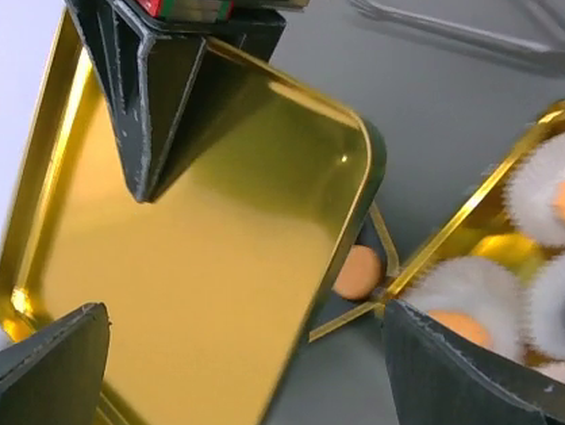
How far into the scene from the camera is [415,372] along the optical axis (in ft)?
0.393

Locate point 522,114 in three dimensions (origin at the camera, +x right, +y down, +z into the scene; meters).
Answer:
(0.172, -0.070, 0.399)

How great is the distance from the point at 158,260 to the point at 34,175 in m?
0.091

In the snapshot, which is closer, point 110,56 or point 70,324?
point 70,324

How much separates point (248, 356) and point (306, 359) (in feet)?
0.721

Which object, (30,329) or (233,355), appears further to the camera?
(30,329)

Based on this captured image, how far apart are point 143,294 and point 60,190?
3.13 inches

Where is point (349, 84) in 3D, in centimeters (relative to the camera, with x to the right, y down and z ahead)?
(6.5, -12.6, 53.7)

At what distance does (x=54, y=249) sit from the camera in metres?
0.266

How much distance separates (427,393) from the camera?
111 mm

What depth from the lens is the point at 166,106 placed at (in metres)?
0.193

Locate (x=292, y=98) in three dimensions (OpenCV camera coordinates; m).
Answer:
(0.003, -0.039, 0.185)

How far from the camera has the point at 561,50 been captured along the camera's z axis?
1.336ft

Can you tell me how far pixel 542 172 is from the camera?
0.337m

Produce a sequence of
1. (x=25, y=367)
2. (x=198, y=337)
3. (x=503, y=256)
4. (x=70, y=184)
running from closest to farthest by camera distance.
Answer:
1. (x=25, y=367)
2. (x=198, y=337)
3. (x=70, y=184)
4. (x=503, y=256)

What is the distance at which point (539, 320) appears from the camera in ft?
0.966

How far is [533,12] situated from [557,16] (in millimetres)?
22

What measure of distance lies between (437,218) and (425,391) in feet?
0.972

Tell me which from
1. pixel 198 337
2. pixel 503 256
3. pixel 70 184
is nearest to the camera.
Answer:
pixel 198 337

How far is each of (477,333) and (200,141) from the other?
0.682 feet

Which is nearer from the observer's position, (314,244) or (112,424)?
(314,244)

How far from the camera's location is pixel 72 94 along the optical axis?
0.820ft

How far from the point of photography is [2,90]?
0.603 meters
